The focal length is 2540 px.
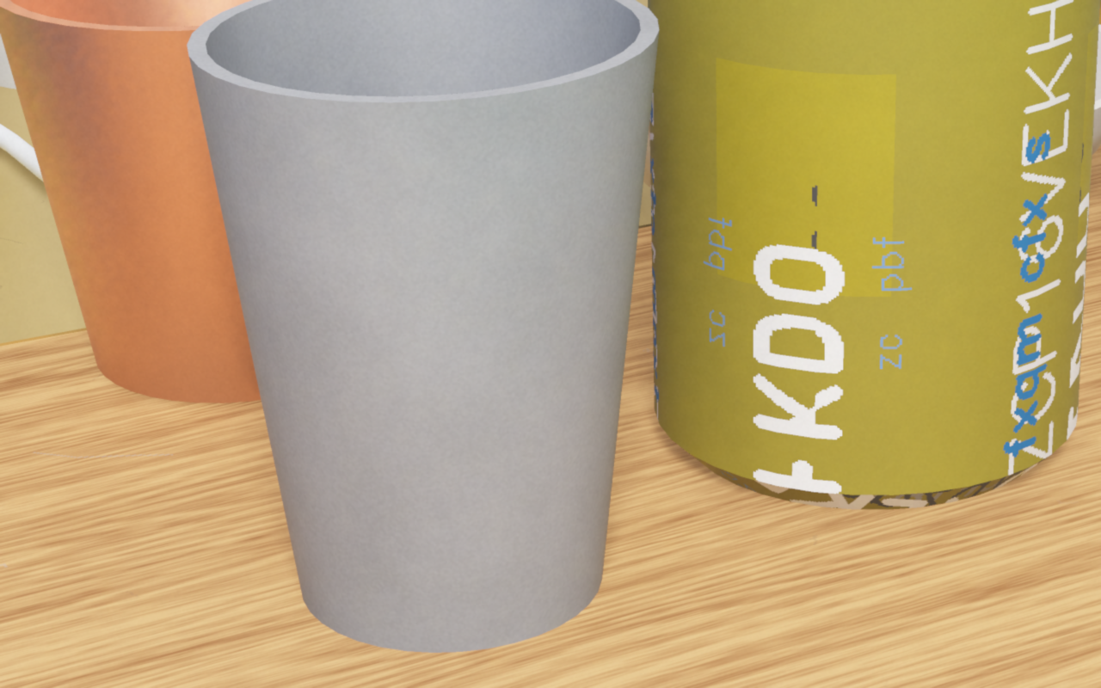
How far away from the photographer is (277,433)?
16.92 inches

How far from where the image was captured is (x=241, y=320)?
1.707ft

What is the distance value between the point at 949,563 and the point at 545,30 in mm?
119

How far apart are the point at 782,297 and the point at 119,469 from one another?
13.9 centimetres

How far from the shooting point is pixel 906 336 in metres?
0.46

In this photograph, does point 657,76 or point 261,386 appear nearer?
point 261,386

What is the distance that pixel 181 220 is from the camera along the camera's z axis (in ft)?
1.67

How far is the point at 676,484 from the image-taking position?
0.49 meters

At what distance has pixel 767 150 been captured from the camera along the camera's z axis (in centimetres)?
45.0

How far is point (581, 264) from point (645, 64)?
0.03m

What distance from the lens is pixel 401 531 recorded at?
0.42 meters

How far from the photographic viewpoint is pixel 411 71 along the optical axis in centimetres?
45.5

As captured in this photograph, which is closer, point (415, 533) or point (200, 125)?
point (415, 533)

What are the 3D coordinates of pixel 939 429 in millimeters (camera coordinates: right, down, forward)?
(71, 16, 465)

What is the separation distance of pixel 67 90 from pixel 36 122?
0.02m

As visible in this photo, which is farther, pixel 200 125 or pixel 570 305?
pixel 200 125

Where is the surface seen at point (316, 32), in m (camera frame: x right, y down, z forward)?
(-0.041, -0.055, 0.447)

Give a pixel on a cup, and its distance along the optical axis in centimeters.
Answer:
(435, 293), 39.9 centimeters
